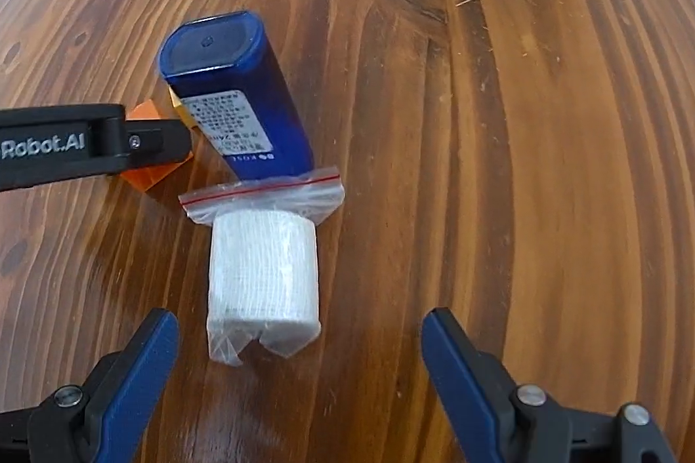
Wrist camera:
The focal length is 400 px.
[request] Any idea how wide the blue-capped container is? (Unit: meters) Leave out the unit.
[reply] 0.025
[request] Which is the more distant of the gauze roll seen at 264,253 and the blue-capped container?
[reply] gauze roll
